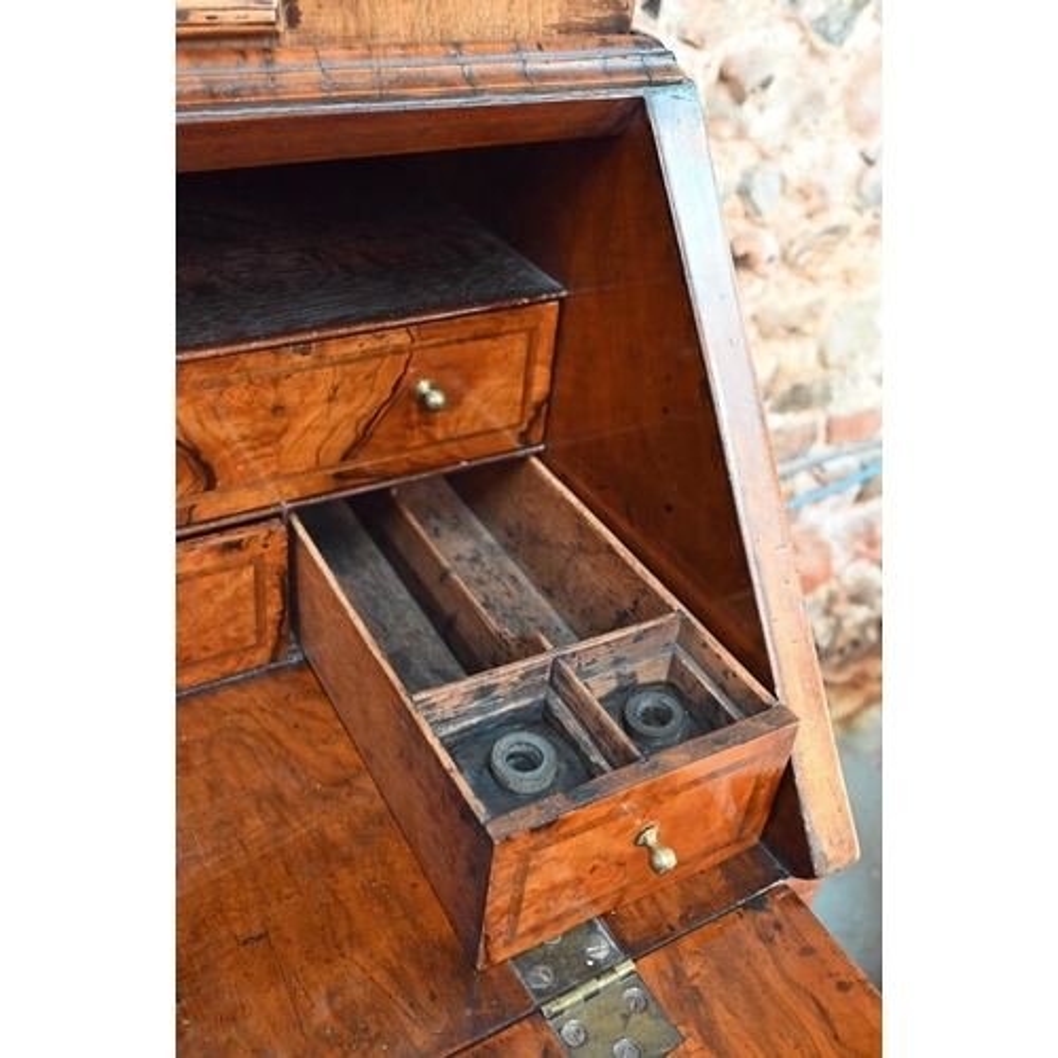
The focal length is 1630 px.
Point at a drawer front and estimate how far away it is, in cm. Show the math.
Position in the image: (358, 409)
Endpoints: (176, 455), (549, 362)
Size in pixels = √((549 - 176)² + (455 - 362)²) = 384 px
Actual size ≈ 20.0 cm
Distance = focal length · actual size / size in pixels = 1630 · 20.0 / 384 = 84.9 cm
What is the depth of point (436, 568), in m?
0.925
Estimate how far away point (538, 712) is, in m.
0.815
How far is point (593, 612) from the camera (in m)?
0.896
